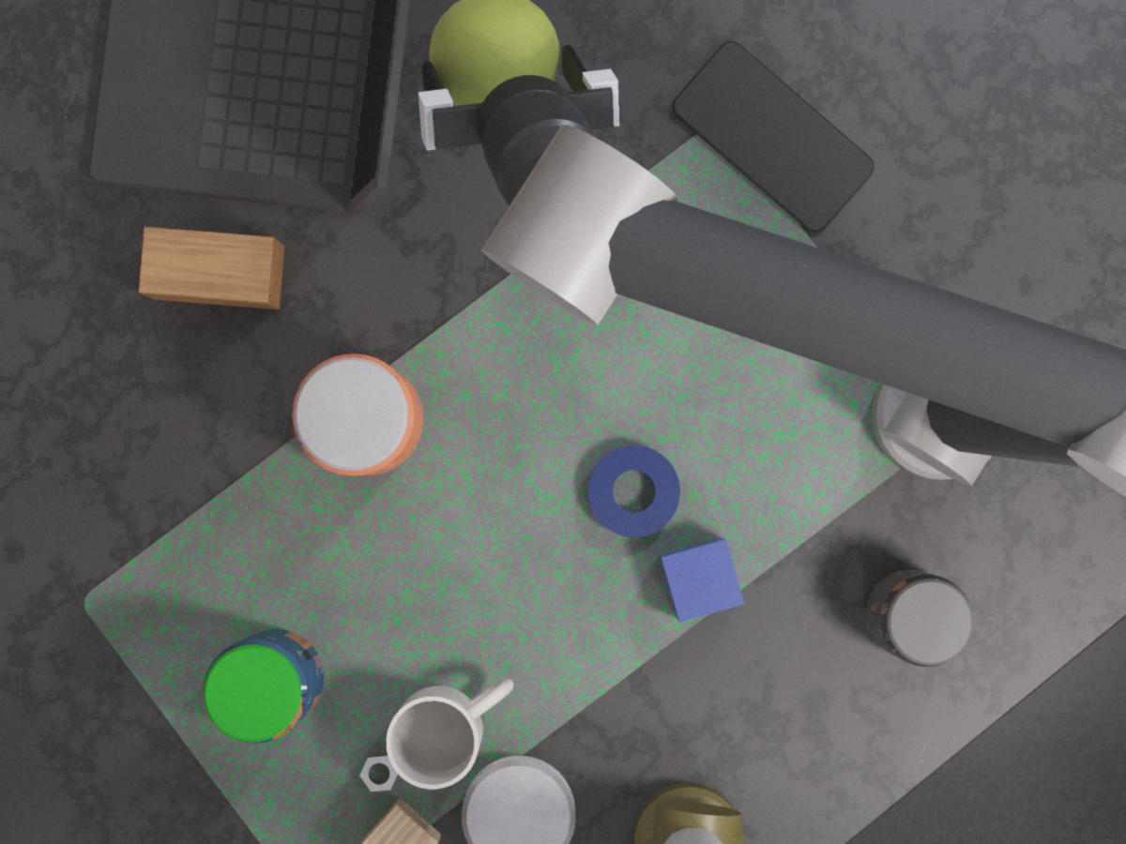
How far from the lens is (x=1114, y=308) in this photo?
1790 millimetres

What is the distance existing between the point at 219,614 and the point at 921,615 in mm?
529

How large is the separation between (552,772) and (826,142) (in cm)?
52.0

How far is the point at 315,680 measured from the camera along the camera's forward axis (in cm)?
171.7

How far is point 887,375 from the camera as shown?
4.011 ft

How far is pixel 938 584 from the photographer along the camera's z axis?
1676 mm

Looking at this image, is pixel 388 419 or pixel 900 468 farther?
pixel 900 468

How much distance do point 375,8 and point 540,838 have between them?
0.63 m

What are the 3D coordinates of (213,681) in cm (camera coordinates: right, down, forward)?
(-24.4, 18.1, 163.7)

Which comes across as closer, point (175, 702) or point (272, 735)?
point (272, 735)

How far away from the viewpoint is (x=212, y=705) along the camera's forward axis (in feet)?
5.37

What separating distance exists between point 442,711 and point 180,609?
0.702 feet

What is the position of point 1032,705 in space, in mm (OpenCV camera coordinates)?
(480, 290, 2397)

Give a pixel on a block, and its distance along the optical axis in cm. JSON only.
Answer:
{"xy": [211, 267], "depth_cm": 172.2}

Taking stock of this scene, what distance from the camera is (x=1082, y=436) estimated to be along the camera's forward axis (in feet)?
3.94

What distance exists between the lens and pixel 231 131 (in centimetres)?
178.1

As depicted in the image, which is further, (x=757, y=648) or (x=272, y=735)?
(x=757, y=648)

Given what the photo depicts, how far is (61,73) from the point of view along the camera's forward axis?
1.79m
